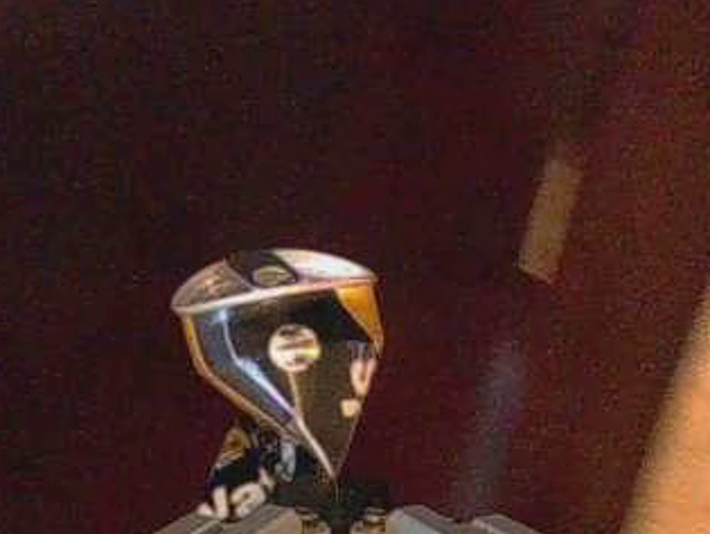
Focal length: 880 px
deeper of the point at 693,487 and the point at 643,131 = the point at 693,487
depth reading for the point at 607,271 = 39 cm
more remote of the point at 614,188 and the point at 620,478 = the point at 620,478
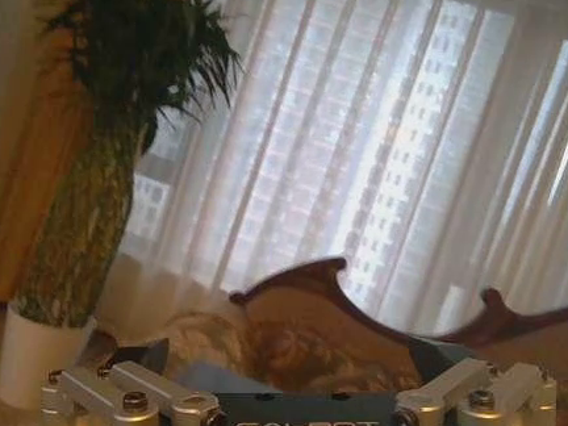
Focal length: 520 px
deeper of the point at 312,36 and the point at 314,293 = the point at 312,36
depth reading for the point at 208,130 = 256 cm
